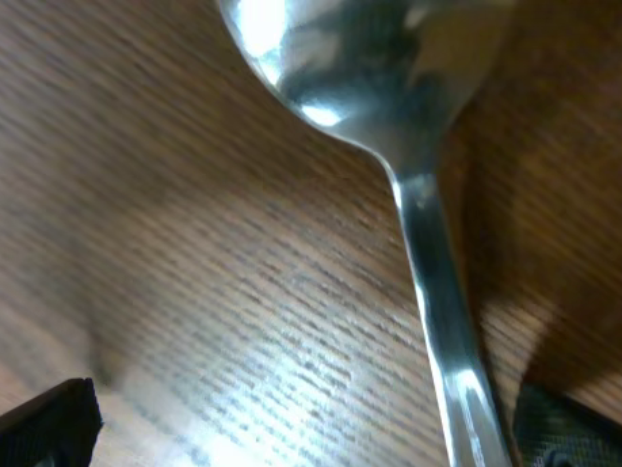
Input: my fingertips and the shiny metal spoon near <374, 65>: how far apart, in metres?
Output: roughly 0.069 m
